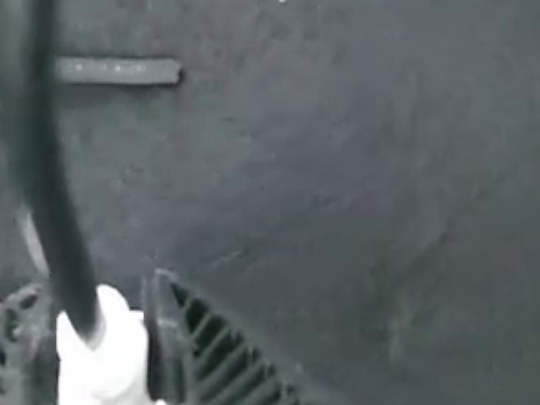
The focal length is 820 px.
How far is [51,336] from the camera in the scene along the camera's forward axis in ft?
0.38

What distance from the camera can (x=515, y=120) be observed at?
0.517ft

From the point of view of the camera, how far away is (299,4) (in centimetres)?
15.1

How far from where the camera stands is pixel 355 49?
15.3cm

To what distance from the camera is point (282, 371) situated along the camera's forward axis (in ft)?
0.35

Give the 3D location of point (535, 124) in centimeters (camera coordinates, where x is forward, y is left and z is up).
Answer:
(15.8, -4.9, 1.4)

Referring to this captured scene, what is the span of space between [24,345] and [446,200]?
84 mm

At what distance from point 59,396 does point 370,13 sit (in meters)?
0.09

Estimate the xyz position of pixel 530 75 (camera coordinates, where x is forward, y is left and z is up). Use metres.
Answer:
(0.157, -0.048, 0.023)

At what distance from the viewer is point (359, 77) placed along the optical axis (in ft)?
0.50

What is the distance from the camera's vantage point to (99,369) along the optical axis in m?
0.12

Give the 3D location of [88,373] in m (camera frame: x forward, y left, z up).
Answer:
(0.117, 0.026, -0.025)

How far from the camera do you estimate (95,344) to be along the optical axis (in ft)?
0.38

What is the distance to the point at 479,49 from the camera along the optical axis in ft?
0.51
